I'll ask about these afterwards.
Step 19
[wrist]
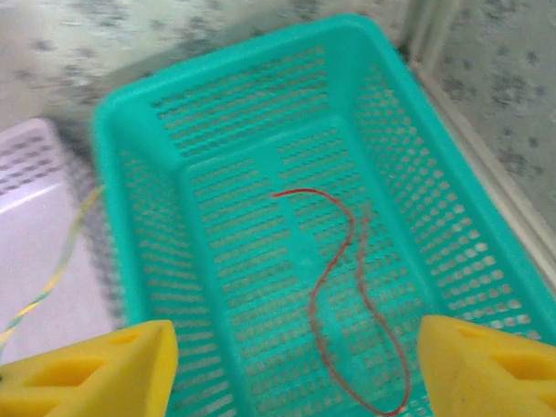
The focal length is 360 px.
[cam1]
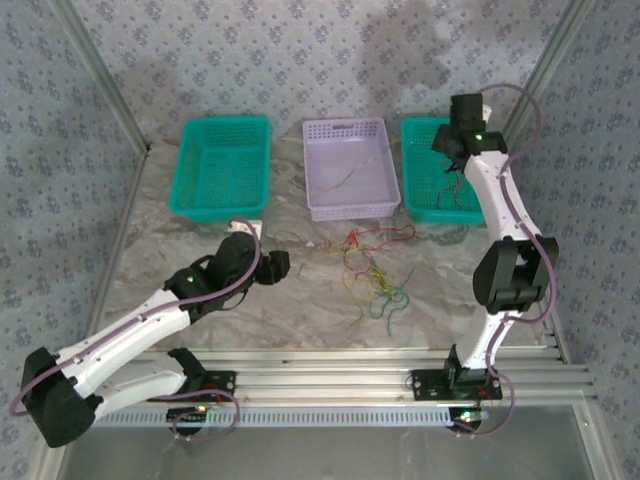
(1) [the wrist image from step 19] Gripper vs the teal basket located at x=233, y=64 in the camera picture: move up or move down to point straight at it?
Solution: Up.
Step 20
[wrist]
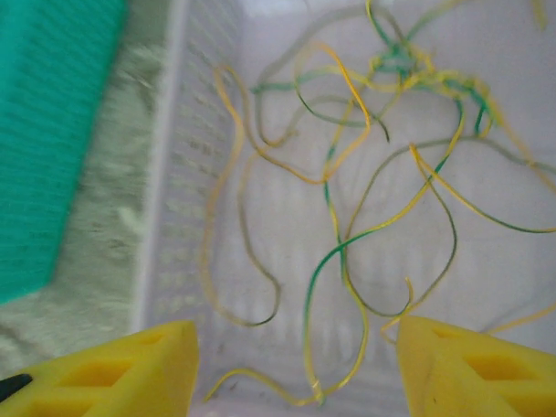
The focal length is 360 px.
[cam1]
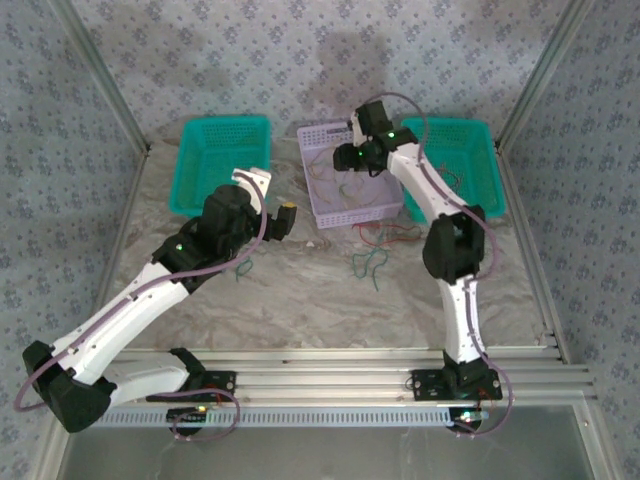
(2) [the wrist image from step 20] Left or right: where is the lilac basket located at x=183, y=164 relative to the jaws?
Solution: Left.
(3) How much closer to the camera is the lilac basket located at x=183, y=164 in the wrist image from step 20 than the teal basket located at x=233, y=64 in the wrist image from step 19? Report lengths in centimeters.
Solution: 9.2 cm.
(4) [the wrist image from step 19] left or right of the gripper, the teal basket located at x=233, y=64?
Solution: Left.
